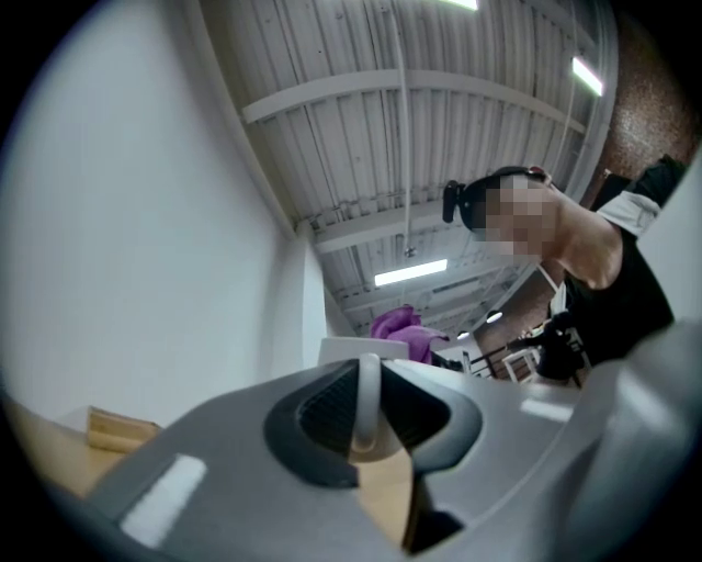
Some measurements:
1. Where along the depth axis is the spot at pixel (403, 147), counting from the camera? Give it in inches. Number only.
59.2
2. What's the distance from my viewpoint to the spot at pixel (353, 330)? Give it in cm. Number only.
441.6
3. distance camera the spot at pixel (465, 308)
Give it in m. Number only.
4.252
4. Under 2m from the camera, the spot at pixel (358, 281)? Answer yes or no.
no
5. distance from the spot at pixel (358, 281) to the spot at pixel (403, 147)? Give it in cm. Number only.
232.5
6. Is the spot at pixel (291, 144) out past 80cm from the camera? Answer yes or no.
yes
